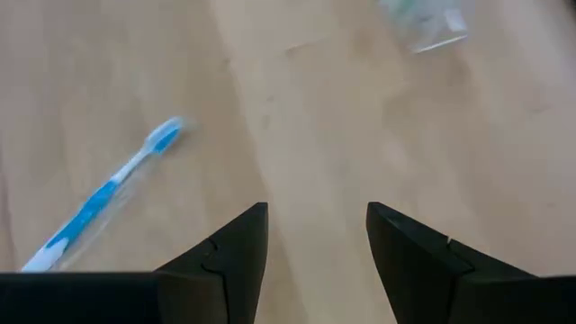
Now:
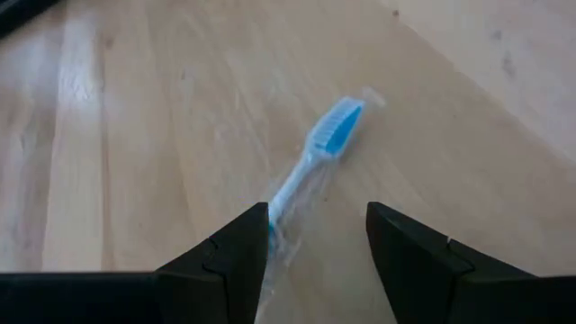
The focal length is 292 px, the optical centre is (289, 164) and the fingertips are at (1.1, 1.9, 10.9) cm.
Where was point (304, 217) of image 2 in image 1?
[135, 185]
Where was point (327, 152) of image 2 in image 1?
[155, 150]
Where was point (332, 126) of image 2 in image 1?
[159, 137]
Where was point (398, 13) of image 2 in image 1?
[229, 62]
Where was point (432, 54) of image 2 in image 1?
[233, 101]
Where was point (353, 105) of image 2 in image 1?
[174, 126]
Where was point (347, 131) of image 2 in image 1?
[167, 142]
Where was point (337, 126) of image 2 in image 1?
[162, 138]
